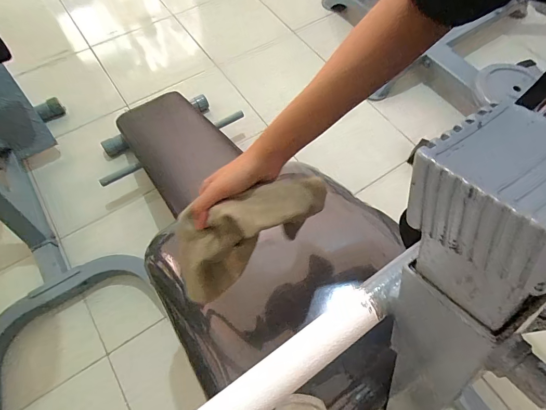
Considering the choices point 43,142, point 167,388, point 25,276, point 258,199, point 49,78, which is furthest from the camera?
point 49,78

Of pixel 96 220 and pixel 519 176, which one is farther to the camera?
pixel 96 220

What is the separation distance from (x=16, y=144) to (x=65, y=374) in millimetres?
735

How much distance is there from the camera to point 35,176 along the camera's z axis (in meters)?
1.116

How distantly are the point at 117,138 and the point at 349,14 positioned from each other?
1.176 meters

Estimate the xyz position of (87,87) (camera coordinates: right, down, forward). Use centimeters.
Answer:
(-83.6, -52.9, 147.7)

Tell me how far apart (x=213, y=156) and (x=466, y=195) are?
121.0 centimetres

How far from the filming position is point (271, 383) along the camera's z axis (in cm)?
21.1

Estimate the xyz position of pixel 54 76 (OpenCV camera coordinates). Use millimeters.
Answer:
(-911, -535, 1368)

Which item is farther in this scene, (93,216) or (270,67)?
(270,67)

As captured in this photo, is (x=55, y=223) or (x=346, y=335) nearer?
(x=346, y=335)

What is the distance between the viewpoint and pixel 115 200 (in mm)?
1066

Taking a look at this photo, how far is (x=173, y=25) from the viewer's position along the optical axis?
2434 mm

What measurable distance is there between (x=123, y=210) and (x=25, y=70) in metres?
0.758

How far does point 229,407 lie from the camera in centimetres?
20.6

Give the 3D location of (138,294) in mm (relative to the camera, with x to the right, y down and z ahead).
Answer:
(-389, 257, 943)

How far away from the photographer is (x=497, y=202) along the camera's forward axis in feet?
0.393

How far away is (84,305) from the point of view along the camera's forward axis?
90.9cm

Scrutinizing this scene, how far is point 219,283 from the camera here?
377 mm

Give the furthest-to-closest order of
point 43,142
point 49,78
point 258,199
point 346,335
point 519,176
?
point 49,78 > point 43,142 > point 258,199 > point 346,335 > point 519,176

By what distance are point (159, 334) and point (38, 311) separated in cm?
32.4

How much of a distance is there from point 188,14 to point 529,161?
1728 millimetres

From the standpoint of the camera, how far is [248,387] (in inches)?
8.38
